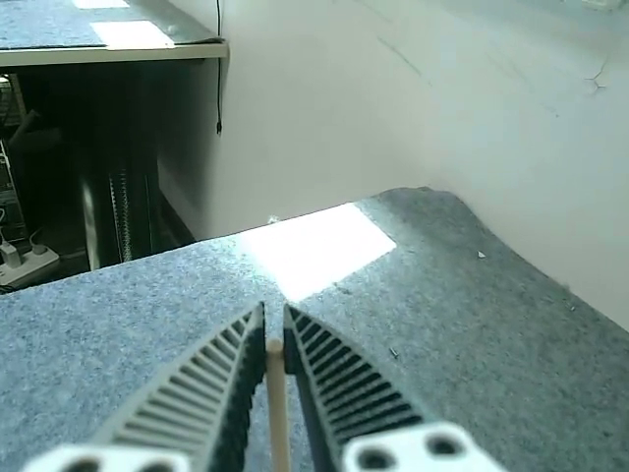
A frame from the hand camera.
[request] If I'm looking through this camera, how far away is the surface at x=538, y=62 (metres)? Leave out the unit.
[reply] 0.430
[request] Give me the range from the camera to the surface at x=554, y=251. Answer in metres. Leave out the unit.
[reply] 0.456
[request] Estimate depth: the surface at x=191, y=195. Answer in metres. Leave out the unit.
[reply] 1.374
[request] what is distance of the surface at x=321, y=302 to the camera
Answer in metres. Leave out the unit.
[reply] 0.383
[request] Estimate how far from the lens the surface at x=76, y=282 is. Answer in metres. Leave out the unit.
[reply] 0.368
